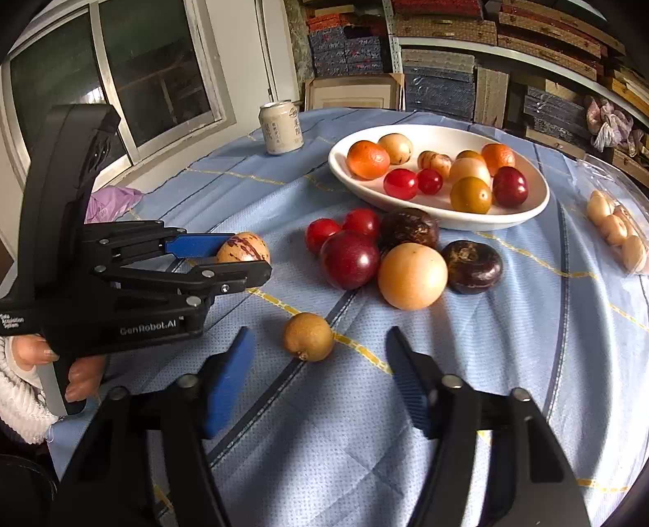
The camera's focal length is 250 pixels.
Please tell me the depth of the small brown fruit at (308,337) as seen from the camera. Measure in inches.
5.1
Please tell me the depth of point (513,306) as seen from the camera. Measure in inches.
5.5
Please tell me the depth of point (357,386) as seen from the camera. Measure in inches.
4.9
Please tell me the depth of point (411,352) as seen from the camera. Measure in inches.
3.6
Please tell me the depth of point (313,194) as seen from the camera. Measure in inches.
10.8
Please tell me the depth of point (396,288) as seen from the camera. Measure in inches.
5.8
